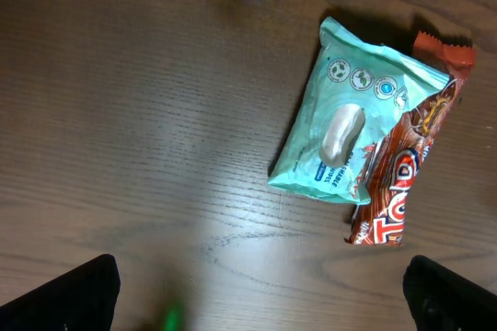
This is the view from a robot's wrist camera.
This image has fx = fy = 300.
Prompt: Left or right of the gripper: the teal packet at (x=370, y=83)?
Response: right

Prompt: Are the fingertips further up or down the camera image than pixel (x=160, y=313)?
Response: up

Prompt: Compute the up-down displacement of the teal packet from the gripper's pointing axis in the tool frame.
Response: 0.038 m up

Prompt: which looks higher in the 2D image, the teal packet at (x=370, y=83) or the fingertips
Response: the teal packet at (x=370, y=83)

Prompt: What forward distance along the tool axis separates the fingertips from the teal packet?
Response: roughly 0.112 m

